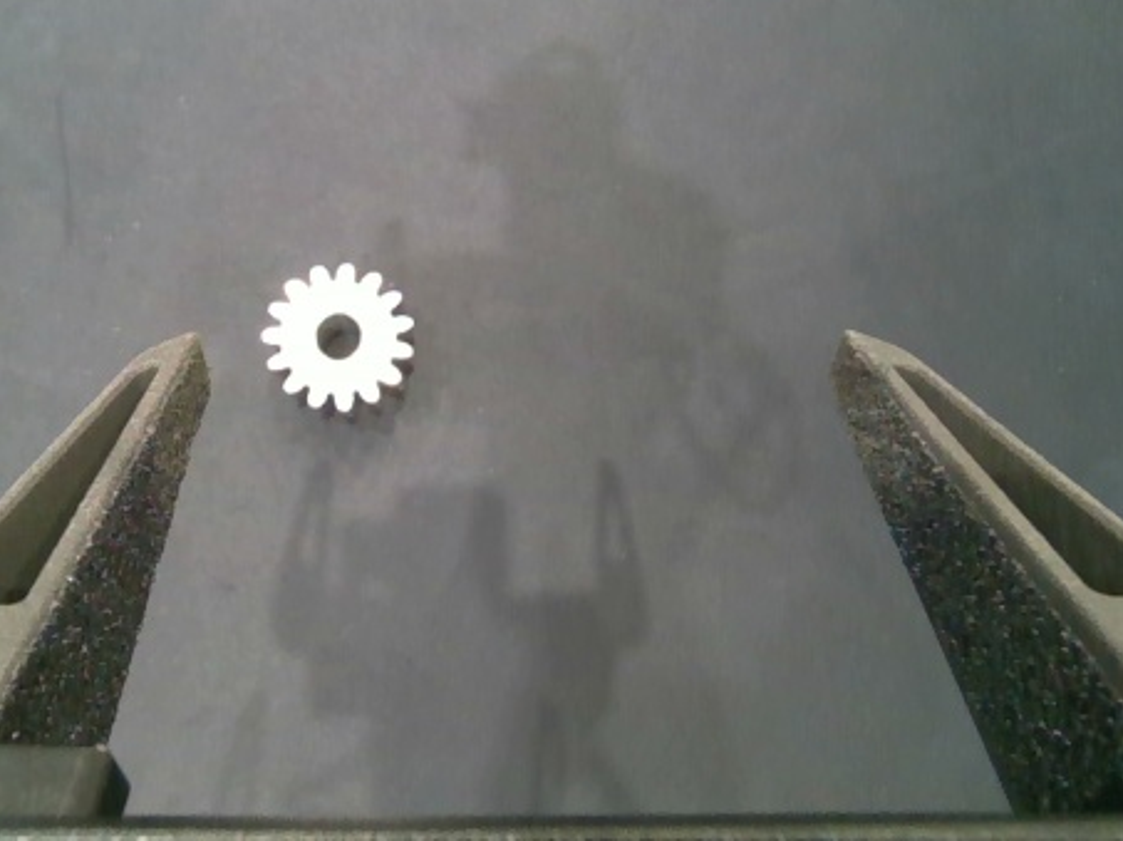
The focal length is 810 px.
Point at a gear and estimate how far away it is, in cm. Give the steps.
Position in the image: (338, 333)
Edges: (261, 337), (400, 337)
Apparent span = 400 - 261 = 139 px
Physical span: about 4.7 cm
Depth = focal length * physical span / apparent span = 810 * 4.7 / 139 = 27.4 cm
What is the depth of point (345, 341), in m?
0.29
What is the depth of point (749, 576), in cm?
29.6
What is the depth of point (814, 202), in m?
0.31
